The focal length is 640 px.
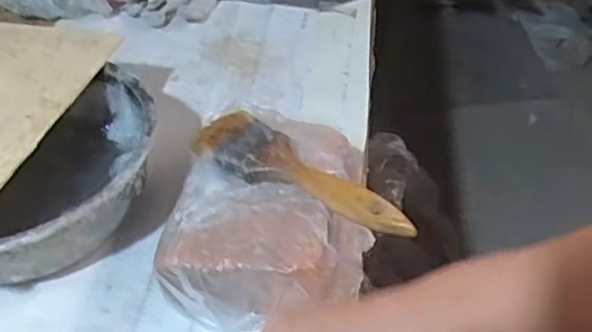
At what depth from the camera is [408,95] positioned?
5.703 feet

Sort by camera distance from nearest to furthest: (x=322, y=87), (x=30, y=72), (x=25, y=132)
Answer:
(x=25, y=132)
(x=30, y=72)
(x=322, y=87)

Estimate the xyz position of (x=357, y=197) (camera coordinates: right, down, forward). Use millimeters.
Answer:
(40, 20, 407)

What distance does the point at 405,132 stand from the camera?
5.619 ft

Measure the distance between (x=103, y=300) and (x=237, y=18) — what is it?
1.335ft

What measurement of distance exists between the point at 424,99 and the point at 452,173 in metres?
0.221

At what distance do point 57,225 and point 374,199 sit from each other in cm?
20.4

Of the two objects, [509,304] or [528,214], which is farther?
[528,214]

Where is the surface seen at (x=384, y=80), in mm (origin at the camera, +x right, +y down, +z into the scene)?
(243, -235, 1745)

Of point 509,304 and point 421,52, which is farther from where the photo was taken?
point 421,52

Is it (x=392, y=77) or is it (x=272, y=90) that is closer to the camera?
(x=272, y=90)

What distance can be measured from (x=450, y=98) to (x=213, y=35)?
3.763 ft

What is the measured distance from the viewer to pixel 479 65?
6.006 feet

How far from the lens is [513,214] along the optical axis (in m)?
1.603

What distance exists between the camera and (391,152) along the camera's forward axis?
1.369 metres

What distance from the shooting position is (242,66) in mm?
679

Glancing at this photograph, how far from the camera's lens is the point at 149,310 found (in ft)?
1.468

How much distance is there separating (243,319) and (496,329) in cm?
17.5

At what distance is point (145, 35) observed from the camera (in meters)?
0.720

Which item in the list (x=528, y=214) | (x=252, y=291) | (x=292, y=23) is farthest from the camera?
(x=528, y=214)

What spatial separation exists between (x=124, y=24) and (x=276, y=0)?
187mm

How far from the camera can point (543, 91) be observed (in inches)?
69.26

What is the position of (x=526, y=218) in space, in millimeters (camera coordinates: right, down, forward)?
(582, 133, 1596)
